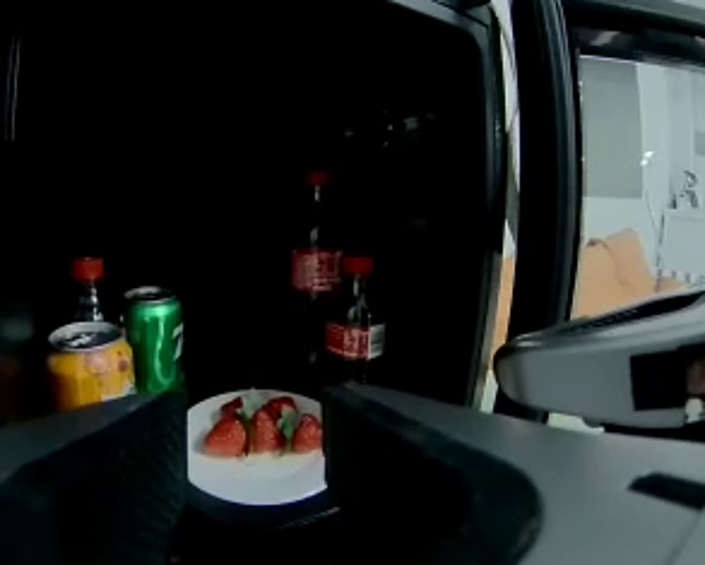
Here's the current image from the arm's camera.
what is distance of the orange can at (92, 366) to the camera 196 mm
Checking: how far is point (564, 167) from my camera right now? 227 mm
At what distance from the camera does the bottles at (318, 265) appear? 368 mm
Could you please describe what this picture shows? A gripper reaches into a dark, fridge-like compartment holding a white plate of strawberries, some drink cans and red-capped bottles, with part of a bright room visible on the right.
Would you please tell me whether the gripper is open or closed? The gripper is open.
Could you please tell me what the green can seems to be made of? It seems to be made of metal.
